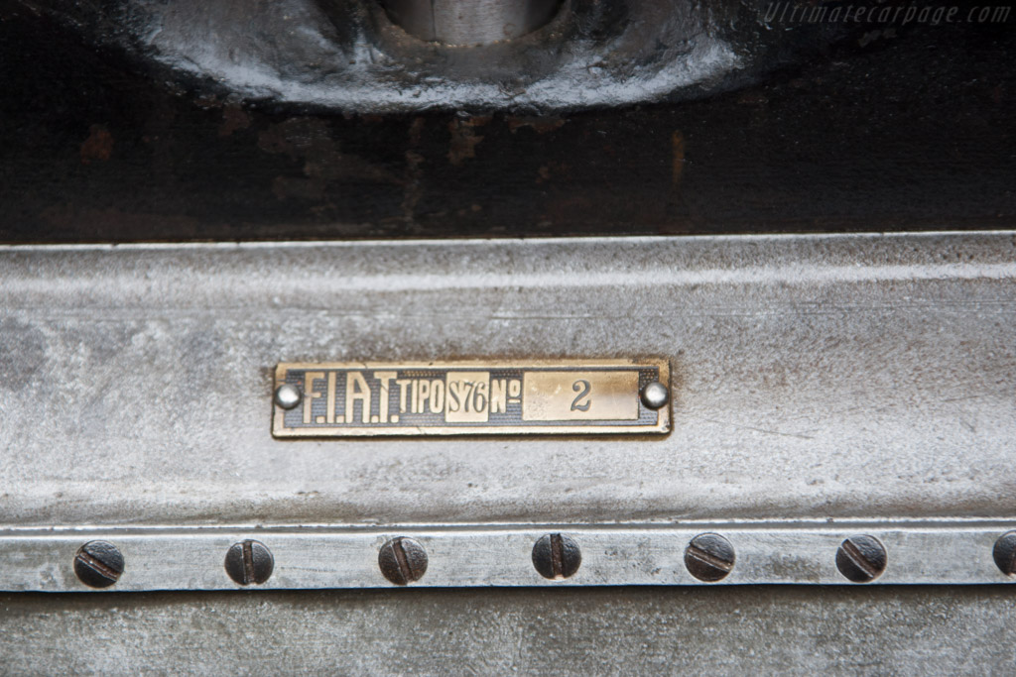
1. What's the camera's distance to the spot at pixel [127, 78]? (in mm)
Looks like 238 mm.
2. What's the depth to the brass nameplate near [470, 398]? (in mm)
About 255 mm from the camera.
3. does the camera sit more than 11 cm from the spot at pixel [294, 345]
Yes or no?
yes
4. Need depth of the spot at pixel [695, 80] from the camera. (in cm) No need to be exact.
Maybe 24 cm.
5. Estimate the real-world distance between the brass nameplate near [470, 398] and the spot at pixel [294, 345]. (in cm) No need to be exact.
About 4 cm apart.
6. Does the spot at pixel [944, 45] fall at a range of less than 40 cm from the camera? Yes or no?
yes
